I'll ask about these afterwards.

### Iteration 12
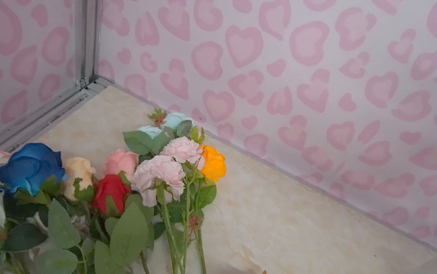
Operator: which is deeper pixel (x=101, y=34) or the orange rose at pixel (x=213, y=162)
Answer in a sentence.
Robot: Checking pixel (x=101, y=34) against the orange rose at pixel (x=213, y=162), the farther from the camera turns out to be pixel (x=101, y=34).
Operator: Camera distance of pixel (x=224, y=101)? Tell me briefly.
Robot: The distance between the lens and pixel (x=224, y=101) is 60.9 centimetres.

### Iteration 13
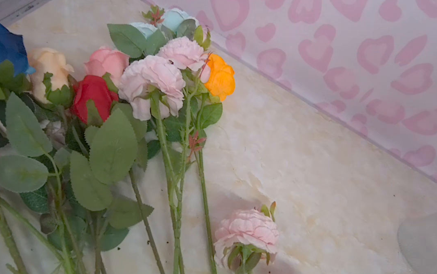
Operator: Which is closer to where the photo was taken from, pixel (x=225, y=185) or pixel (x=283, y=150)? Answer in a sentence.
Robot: Between pixel (x=225, y=185) and pixel (x=283, y=150), the one closer to the camera is pixel (x=225, y=185).
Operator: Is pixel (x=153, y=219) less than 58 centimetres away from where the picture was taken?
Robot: yep
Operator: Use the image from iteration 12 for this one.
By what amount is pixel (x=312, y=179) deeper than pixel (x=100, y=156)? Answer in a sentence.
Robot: The depth of pixel (x=312, y=179) minus the depth of pixel (x=100, y=156) comes out to 16.9 centimetres.
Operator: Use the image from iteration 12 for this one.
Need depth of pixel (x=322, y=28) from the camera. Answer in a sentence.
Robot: The estimated depth of pixel (x=322, y=28) from the camera is 49.3 centimetres.
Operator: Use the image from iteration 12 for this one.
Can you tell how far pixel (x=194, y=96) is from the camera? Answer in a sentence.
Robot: Seen from the camera, pixel (x=194, y=96) lies at a depth of 62.2 centimetres.
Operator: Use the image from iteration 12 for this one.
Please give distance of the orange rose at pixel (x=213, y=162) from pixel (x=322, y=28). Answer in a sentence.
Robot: The actual distance between the orange rose at pixel (x=213, y=162) and pixel (x=322, y=28) is close to 29.1 centimetres.
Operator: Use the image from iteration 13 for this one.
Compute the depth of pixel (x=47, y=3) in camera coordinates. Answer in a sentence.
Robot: From where the picture was taken, pixel (x=47, y=3) is about 43.8 centimetres away.
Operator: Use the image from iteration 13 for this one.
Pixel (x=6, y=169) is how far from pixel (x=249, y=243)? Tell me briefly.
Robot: Pixel (x=249, y=243) and pixel (x=6, y=169) sit about 21.9 centimetres from each other.
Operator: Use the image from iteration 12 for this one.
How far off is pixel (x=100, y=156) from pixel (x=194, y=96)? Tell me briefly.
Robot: The distance from pixel (x=194, y=96) to pixel (x=100, y=156) is 23.9 centimetres.
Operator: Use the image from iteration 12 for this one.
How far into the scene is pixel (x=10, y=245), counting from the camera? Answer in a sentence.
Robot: The distance between the camera and pixel (x=10, y=245) comes out to 27.8 centimetres.
